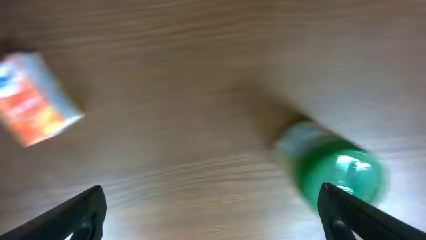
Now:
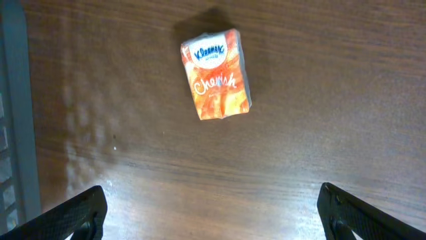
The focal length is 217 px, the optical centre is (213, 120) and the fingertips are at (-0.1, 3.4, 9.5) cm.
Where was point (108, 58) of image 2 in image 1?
out of view
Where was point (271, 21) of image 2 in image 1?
[59, 36]
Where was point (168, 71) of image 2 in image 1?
out of view
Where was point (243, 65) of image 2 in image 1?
[46, 81]
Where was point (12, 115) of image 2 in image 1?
out of view
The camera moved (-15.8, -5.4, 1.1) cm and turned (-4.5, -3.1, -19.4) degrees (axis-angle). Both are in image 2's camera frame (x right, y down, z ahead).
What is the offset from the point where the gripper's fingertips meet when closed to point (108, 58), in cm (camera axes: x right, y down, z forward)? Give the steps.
Same point in image 1: out of view, so can't triangulate
Depth ≈ 22.9 cm
Right of the camera = (x - centre x) × depth / focal length = (108 - 213) × 22.9 / 217 = -11.1 cm
Down from the camera = (y - centre y) × depth / focal length = (58 - 120) × 22.9 / 217 = -6.5 cm
From the fingertips = (right, down, depth) - fingertips = (-11.1, -6.5, 22.9) - (-0.1, 3.4, 9.5) = (-11.0, -9.9, 13.4) cm
Is that point where the fingertips would close? no
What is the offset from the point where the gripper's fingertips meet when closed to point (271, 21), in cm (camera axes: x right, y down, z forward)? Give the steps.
Same point in image 1: (59, 36)
Lens distortion: small
Corrected for the turn = (59, 36) rotated by (4.5, 3.1, 19.4) degrees = (109, -26)
Disparity in x = 109 - 271 = -162 px
Pixels from centre = 109 - 213 = -104 px
Depth = (focal length × move right - pixels from centre × move ahead) / disparity = (217 × (-15.8) - (-104) × 1.1) / (-162) = (-3428.6 - (-114.4)) / (-162) = -3314.2 / (-162) = 20.5 cm
Right of the camera = (x - centre x) × depth / focal length = (271 - 213) × 20.5 / 217 = 5.5 cm
Down from the camera = (y - centre y) × depth / focal length = (21 - 120) × 20.5 / 217 = -9.4 cm
From the fingertips = (right, down, depth) - fingertips = (5.5, -9.4, 20.5) - (-0.1, 3.4, 9.5) = (5.6, -12.8, 11.0) cm
Is that point where the fingertips would close? no
